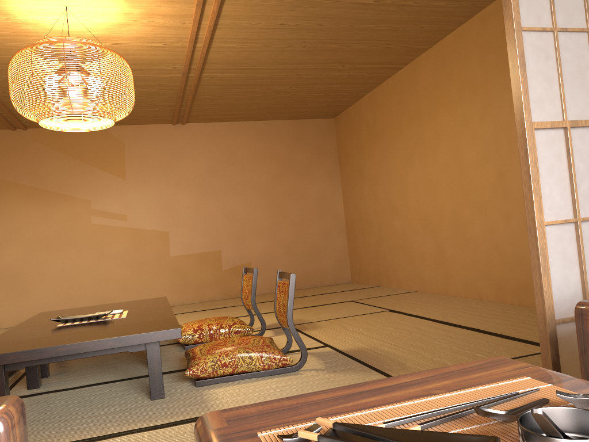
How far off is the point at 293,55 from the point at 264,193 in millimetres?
2748

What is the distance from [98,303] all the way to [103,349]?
15.1 ft

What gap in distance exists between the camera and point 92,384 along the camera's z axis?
3029 millimetres

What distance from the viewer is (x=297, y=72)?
5.43 metres

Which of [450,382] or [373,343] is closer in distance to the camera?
[450,382]

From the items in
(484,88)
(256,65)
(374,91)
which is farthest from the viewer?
(374,91)

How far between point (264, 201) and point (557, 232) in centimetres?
510

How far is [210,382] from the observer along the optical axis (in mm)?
2743

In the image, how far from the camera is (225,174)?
285 inches

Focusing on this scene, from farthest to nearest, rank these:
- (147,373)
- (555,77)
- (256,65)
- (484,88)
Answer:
1. (256,65)
2. (484,88)
3. (147,373)
4. (555,77)

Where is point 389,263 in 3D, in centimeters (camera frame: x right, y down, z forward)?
(119, 41, 643)

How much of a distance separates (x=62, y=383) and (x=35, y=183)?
4.20 meters

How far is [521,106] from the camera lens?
151 cm

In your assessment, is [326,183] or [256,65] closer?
[256,65]

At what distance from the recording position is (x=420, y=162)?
18.0 ft

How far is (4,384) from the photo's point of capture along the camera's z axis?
2.39m

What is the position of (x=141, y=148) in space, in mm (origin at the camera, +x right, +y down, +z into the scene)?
(-2083, -1120, 6932)

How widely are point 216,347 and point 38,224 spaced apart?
4.64 metres

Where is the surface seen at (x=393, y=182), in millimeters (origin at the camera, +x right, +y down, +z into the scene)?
(1190, -588, 6116)

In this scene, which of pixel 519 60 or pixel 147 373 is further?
pixel 147 373

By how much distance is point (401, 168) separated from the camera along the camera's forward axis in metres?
5.91

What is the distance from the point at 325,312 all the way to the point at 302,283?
257 cm

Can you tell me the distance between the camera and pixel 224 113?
22.3 feet
